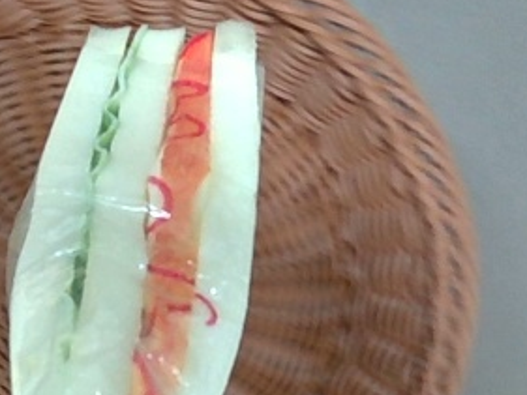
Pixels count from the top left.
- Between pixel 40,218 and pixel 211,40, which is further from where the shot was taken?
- It's pixel 211,40.
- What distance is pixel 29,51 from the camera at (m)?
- Somewhere near 0.292 metres.
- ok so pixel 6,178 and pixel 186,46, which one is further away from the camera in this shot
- That would be pixel 6,178.
